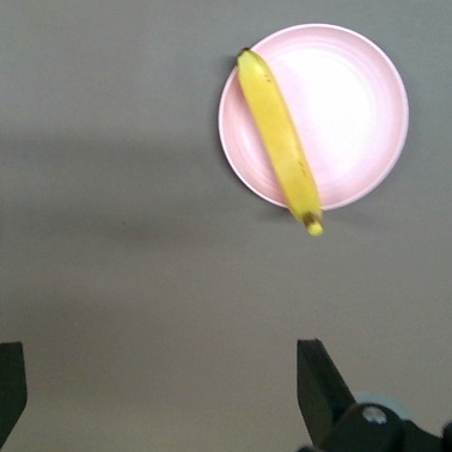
* **gripper opening for the banana:** 35 millimetres.
* **the pale pink plate at (341, 87) / the banana at (258, 85) distance:** 102 millimetres.
* **the banana long side:** 196 millimetres.
